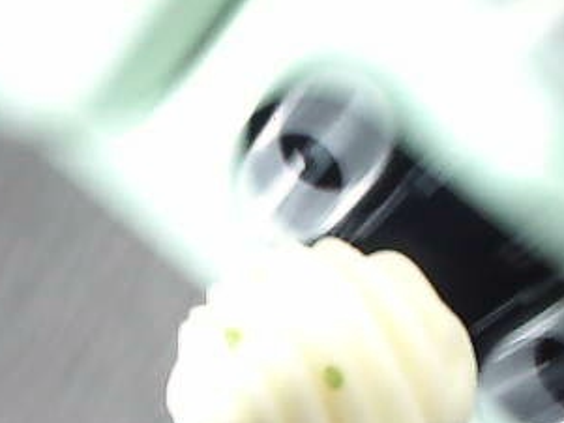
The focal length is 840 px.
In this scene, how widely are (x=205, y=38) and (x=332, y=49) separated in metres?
0.036

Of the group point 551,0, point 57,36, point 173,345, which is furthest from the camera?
point 173,345

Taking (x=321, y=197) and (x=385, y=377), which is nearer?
(x=385, y=377)

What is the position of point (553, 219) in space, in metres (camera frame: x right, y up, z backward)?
(0.075, -0.002, -0.230)

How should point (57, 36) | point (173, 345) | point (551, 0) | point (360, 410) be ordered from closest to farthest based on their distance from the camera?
1. point (360, 410)
2. point (551, 0)
3. point (57, 36)
4. point (173, 345)

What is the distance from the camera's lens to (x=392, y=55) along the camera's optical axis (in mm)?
237

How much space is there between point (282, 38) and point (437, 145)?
5.3 centimetres

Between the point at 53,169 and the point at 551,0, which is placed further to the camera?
the point at 53,169

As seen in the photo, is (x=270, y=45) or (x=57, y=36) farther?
(x=270, y=45)

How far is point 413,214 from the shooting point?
0.235m

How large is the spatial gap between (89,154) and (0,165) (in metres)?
0.080

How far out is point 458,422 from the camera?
108mm

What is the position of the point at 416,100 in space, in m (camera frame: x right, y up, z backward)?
(0.038, 0.031, -0.236)

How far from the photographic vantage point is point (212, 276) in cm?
24.6

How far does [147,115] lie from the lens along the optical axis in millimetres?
248

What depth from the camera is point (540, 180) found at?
231mm

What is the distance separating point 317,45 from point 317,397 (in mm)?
152

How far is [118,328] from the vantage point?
308mm

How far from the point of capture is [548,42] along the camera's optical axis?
0.165 meters

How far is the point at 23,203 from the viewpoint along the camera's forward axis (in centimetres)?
31.4

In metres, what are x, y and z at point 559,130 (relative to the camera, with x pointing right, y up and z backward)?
(0.074, 0.022, -0.223)

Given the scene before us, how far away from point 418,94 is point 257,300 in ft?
0.441

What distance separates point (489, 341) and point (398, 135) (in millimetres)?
62
